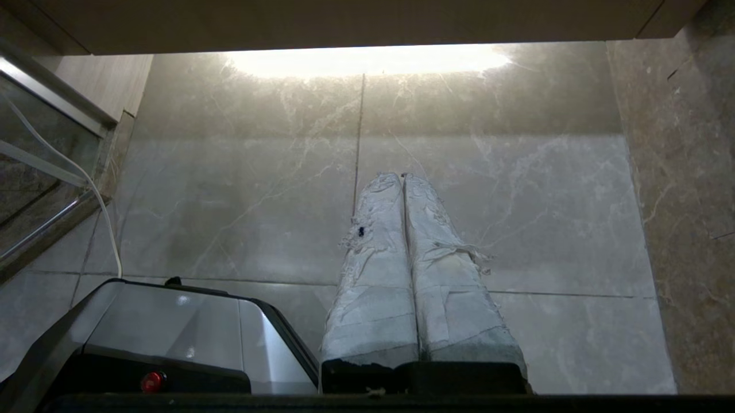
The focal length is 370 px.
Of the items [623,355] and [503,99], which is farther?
[503,99]

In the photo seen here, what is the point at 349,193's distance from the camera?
0.78 meters

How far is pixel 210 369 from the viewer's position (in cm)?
45.4

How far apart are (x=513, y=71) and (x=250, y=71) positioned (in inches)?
24.87

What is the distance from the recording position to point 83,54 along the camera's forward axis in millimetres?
709

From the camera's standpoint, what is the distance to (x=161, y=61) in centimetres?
96.1

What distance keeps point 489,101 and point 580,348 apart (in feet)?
1.73

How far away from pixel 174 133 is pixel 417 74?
0.59 metres

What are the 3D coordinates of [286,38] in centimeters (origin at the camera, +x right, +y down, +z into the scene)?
(-14.2, -29.6, 64.4)

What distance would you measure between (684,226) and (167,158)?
1.03 metres

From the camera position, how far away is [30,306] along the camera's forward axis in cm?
76.6

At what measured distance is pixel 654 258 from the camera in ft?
2.16

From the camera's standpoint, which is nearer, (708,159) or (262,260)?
(708,159)

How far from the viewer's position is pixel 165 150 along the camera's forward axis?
865mm

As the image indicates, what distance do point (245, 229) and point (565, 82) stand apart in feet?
2.55

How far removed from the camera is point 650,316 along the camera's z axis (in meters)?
0.64

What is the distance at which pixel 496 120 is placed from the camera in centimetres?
80.7

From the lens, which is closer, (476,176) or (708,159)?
(708,159)

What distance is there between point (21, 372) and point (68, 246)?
386 mm

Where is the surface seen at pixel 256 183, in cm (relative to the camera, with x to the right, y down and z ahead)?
(-24.4, -5.3, 81.3)

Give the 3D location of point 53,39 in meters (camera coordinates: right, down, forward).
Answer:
(-0.578, -0.309, 0.675)
